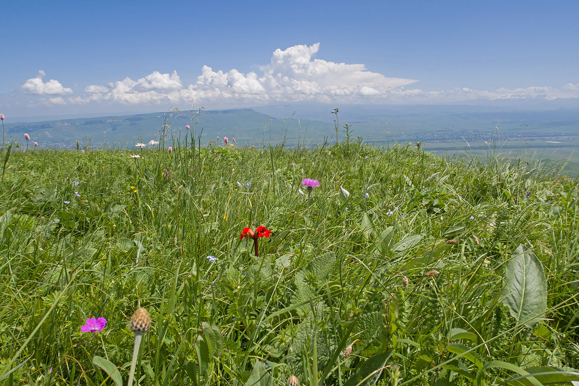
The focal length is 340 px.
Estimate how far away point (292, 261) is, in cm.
66.0
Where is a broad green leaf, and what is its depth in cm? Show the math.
Location: (525, 287)
Edges: (522, 244), (528, 326)
Span in pixels = sqrt((528 - 522)^2 + (326 - 244)^2) = 82 px
True span: about 13.0 cm
Depth = focal length * true span / span in pixels = 340 * 13.0 / 82 = 53.9 cm
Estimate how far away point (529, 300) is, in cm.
53.0
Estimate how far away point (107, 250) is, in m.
0.727
